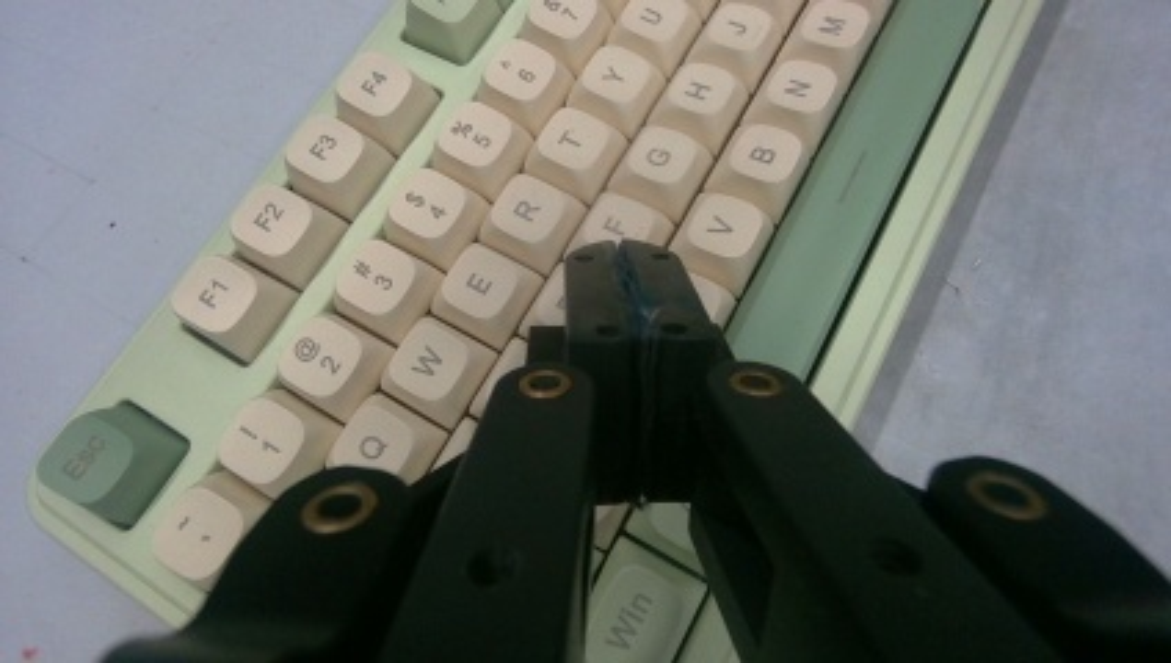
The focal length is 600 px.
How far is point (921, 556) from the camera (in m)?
0.052
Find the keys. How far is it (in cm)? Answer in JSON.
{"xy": [484, 291], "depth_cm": 12.1}
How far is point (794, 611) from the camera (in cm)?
5.7
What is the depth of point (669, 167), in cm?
12.6
